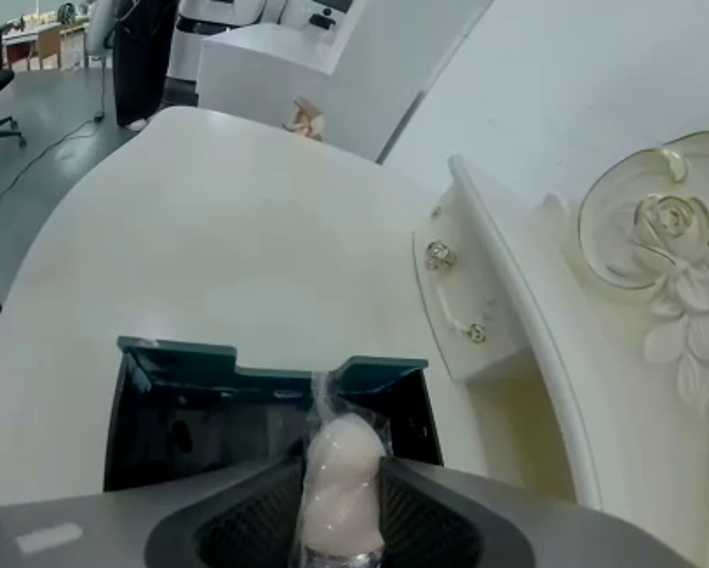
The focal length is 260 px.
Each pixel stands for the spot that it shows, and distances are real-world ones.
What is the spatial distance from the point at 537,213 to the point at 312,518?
334 mm

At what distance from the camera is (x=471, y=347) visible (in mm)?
188

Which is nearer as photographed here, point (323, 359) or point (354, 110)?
point (323, 359)

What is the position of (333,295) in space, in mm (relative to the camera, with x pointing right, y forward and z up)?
(-17, 211, -9)

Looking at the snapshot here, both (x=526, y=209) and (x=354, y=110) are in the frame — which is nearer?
(x=526, y=209)

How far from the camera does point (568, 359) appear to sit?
133mm

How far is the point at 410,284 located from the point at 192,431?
0.721 feet

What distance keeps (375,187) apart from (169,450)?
339mm

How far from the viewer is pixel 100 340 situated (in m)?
0.116

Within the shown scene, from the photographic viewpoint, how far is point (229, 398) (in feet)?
0.414

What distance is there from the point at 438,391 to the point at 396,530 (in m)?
0.141

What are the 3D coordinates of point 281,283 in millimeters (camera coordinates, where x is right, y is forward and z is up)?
(-55, 196, 2)

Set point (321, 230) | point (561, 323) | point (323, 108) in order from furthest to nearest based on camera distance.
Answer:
point (323, 108)
point (321, 230)
point (561, 323)

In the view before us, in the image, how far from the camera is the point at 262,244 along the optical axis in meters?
0.209

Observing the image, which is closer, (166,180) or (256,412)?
(256,412)

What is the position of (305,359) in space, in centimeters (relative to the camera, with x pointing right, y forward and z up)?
(-3.3, 16.7, -5.0)

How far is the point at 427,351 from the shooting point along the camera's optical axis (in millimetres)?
219

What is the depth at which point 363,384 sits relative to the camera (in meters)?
0.140

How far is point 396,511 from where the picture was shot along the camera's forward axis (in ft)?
0.229

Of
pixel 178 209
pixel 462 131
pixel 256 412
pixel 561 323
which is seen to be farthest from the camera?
pixel 462 131

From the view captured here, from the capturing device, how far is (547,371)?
0.425 ft

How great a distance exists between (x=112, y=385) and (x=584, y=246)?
38.1 centimetres

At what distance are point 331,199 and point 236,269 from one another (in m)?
0.141
